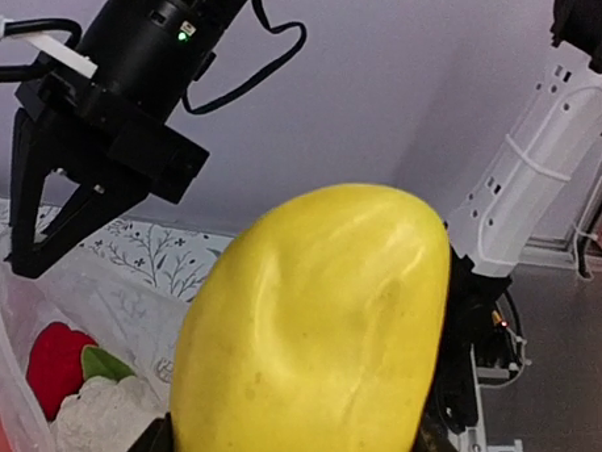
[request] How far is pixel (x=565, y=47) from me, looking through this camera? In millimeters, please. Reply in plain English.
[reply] The camera sees pixel (x=565, y=47) at a depth of 272 millimeters.
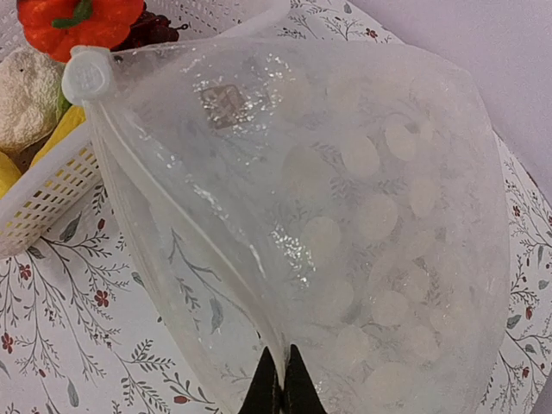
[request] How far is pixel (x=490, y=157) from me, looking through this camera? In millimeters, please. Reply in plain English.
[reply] The camera sees pixel (x=490, y=157) at a depth of 304 millimeters.
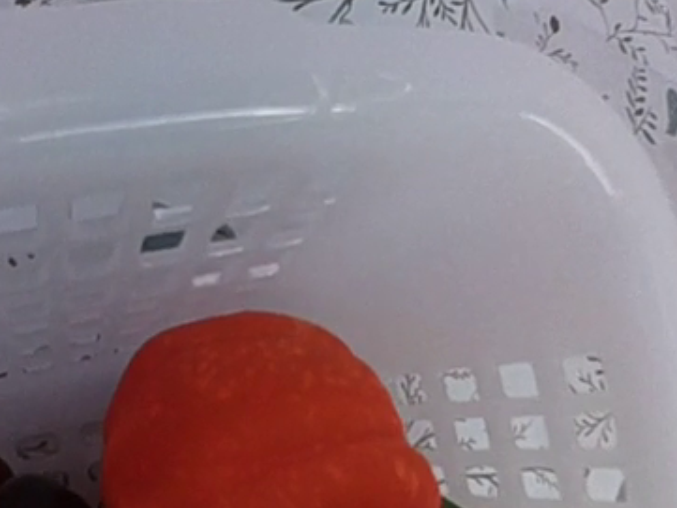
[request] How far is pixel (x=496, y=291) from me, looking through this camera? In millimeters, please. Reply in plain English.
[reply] The camera sees pixel (x=496, y=291) at a depth of 108 millimeters.
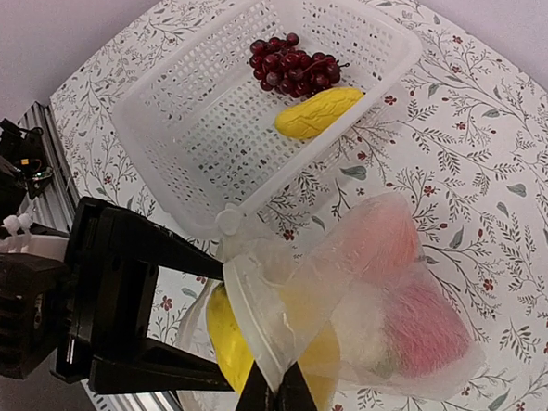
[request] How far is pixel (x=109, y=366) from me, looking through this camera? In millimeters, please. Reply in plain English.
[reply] The camera sees pixel (x=109, y=366) at a depth of 124 millimeters.
